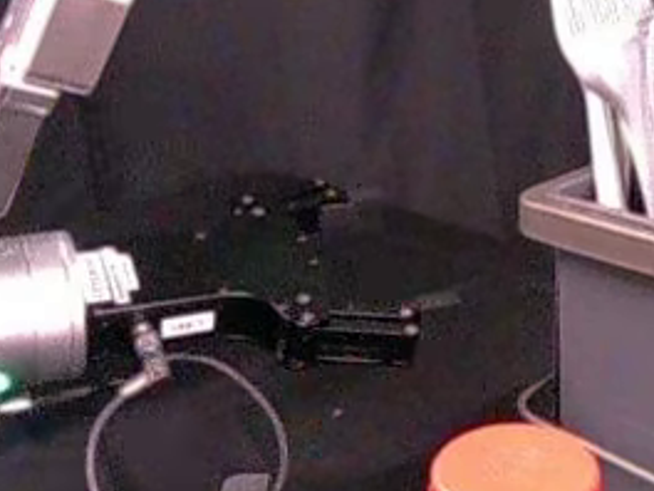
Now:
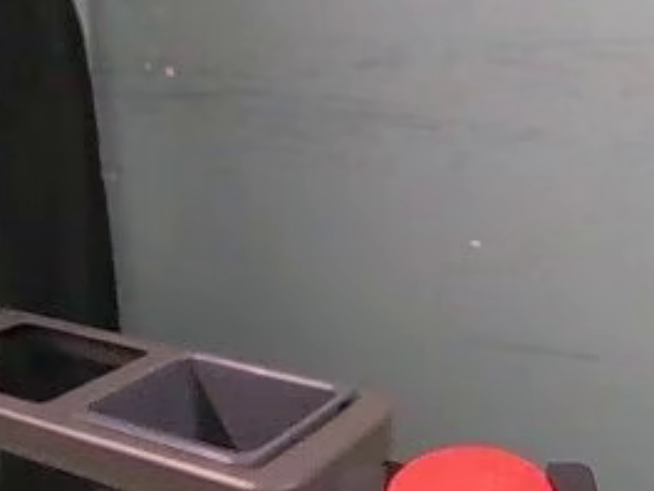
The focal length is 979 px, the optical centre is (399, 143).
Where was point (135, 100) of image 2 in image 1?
out of view
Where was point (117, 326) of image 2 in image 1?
hidden
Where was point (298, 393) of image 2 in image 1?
out of view
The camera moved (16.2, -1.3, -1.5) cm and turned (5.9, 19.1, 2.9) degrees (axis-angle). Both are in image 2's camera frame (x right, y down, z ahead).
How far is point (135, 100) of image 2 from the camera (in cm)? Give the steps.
Same point in image 1: out of view, so can't triangulate
Depth by eye ~ 98.0 cm
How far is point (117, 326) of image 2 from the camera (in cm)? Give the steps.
Same point in image 1: hidden, so can't triangulate
Depth by eye ~ 102.3 cm
